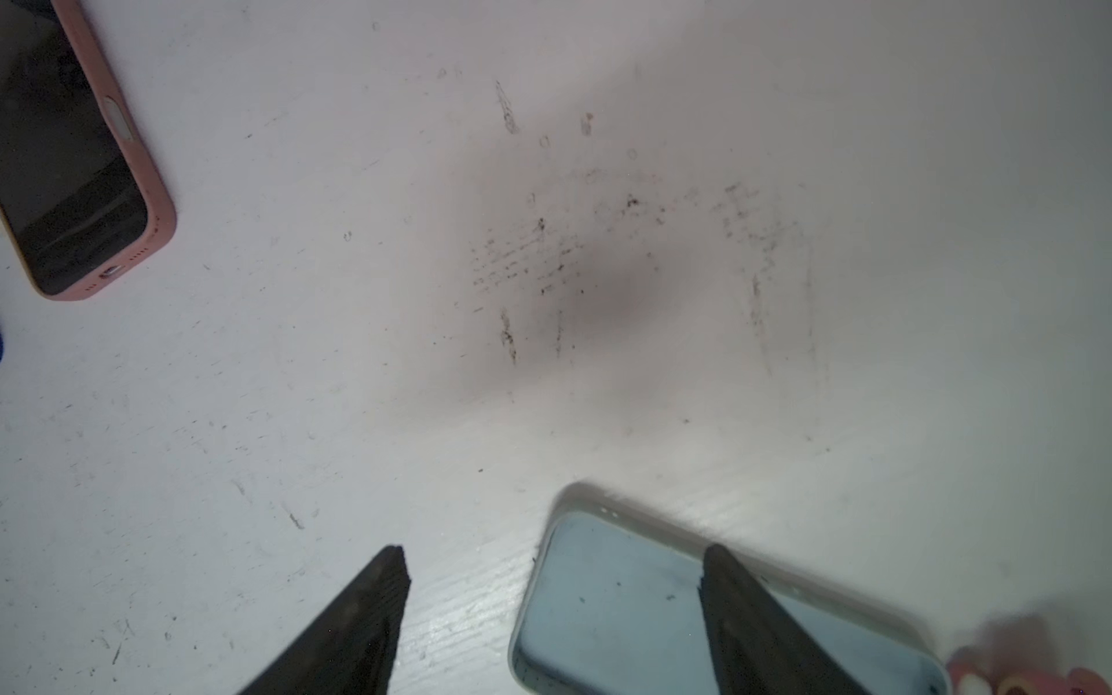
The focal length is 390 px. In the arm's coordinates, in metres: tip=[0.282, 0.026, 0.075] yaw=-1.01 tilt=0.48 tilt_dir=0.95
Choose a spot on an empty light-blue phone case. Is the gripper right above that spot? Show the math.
Empty light-blue phone case: at (632, 606)
Where the gripper would land: (581, 470)
Gap right in the picture ~ 0.021 m
Gap up in the picture ~ -0.051 m
Picture right, in the arm's axes = (cos(yaw), sin(yaw)) = (cos(-1.01), sin(-1.01)) = (0.532, -0.847)
Picture up, in the arm's axes = (-sin(yaw), cos(yaw)) = (0.847, 0.532)
Move = gap right * picture right + gap up * picture up = 0.021 * (0.532, -0.847) + (-0.051) * (0.847, 0.532) = (-0.032, -0.045) m
Target = tip + move = (0.282, 0.026) + (-0.032, -0.045) = (0.250, -0.019) m
Distance to move = sqrt((-0.032)**2 + (-0.045)**2) = 0.055 m
Lined up (within 0.02 m)? 0.055 >= 0.02, so no
